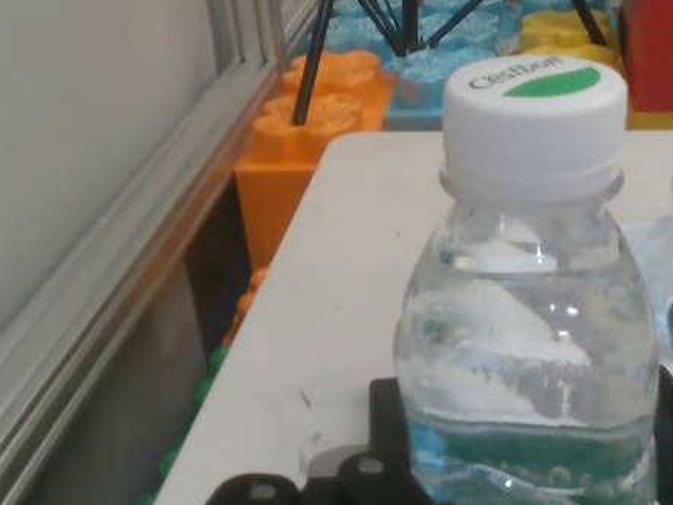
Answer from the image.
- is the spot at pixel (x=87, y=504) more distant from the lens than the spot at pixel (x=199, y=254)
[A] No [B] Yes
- A
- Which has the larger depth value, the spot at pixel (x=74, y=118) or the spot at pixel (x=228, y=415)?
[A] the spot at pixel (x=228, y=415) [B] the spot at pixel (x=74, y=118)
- B
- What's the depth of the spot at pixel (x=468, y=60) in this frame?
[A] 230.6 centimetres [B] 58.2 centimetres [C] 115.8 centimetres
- C
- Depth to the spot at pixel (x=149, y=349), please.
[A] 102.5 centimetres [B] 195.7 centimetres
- A
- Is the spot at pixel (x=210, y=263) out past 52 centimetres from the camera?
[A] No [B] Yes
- B
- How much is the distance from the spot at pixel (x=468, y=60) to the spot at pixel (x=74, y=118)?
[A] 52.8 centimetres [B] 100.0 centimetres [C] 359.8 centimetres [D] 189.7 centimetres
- A
